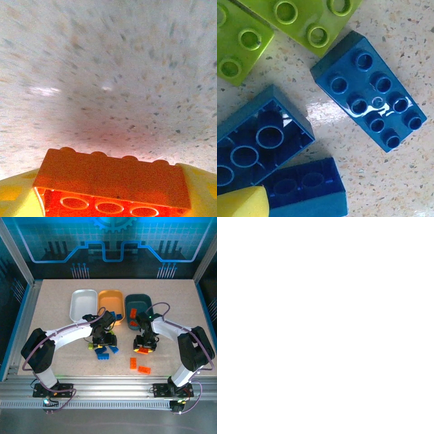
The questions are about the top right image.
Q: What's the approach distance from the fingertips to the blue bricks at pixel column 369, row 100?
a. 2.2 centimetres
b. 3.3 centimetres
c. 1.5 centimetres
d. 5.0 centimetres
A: d
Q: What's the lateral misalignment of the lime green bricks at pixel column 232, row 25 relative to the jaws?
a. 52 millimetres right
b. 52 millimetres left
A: b
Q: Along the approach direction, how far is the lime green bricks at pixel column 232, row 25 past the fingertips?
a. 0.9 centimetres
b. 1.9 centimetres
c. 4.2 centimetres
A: c
